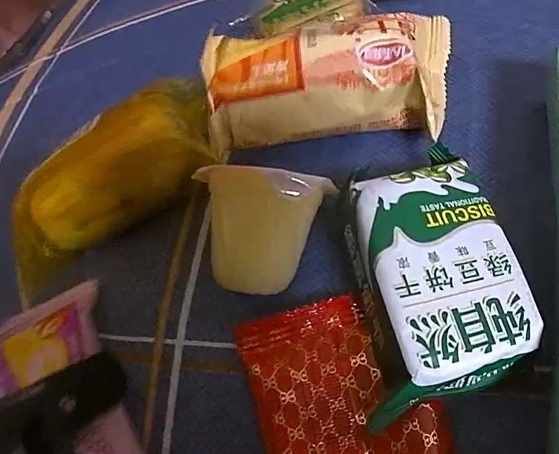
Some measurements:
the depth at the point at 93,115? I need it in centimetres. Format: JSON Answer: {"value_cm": 24.3}
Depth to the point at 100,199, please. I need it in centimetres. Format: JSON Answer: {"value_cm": 15.6}
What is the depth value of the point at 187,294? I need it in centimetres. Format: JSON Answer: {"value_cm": 16.2}
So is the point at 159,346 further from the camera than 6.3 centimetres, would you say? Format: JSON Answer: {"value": true}
